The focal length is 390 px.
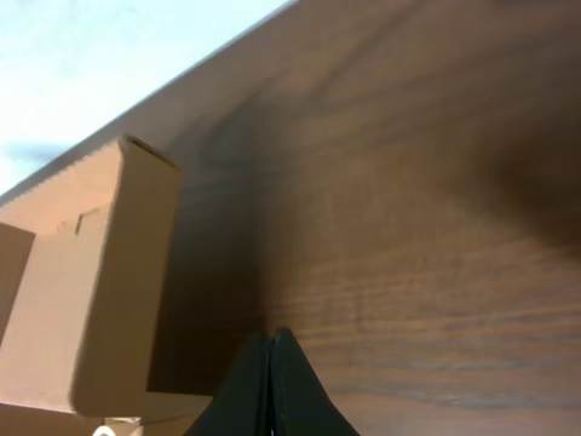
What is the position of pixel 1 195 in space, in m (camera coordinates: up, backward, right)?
(0.038, -0.638, -0.494)

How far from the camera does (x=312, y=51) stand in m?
0.298

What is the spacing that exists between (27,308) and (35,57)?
24.8 cm

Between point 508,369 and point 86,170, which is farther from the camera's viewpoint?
point 86,170

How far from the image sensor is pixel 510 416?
0.180m

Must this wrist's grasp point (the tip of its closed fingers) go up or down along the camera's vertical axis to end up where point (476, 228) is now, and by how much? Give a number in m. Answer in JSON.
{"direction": "up", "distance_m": 0.029}

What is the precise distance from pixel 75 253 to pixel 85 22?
215 millimetres

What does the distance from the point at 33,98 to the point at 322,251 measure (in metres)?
0.387

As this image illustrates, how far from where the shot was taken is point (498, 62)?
21.8cm

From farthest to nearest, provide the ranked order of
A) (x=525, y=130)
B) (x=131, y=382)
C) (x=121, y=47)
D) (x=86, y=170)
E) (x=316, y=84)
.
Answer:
1. (x=121, y=47)
2. (x=316, y=84)
3. (x=86, y=170)
4. (x=525, y=130)
5. (x=131, y=382)

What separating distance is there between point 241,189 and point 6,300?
209 mm

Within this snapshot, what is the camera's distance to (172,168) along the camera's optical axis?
0.742 feet

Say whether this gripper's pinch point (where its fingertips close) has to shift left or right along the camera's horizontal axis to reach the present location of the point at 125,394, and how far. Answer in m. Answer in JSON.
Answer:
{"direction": "left", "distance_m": 0.069}

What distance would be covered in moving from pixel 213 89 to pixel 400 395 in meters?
0.291

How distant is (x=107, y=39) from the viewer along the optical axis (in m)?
0.357

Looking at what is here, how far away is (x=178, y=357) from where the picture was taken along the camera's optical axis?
1.003 feet

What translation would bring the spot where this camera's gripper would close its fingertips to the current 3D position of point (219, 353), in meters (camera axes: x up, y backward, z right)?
(-0.064, -0.189, -0.046)

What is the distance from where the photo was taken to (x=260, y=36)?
0.337 m

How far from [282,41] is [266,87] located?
0.041 m

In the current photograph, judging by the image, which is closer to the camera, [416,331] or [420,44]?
[416,331]

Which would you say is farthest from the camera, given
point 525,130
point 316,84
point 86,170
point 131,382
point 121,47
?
point 121,47

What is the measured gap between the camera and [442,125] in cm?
22.8

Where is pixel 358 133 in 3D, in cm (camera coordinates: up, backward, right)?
(5.5, -25.8, 4.4)

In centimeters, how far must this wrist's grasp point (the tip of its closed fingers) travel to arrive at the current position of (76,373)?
11.0

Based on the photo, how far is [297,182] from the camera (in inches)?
10.95

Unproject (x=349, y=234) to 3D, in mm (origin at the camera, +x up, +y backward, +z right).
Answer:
(-10, -246, 36)

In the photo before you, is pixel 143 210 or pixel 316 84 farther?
pixel 316 84
